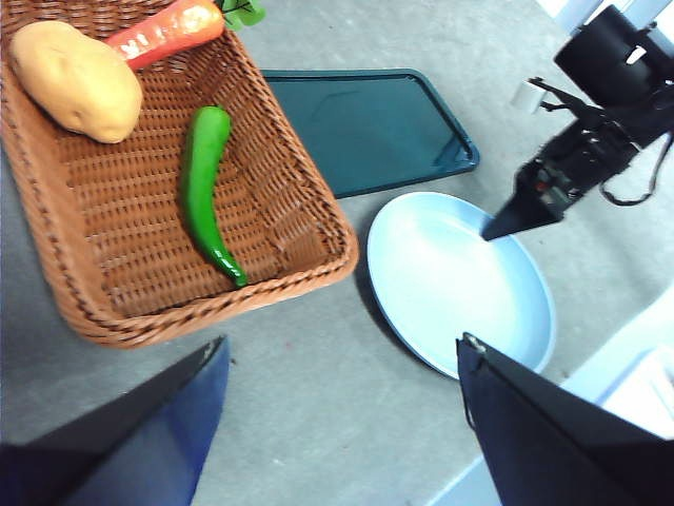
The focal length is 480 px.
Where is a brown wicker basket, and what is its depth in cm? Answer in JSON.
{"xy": [306, 254], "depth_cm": 37.0}
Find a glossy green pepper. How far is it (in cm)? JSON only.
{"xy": [202, 190], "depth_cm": 35.7}
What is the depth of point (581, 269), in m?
0.56
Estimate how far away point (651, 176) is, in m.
0.77
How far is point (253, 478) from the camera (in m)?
0.30
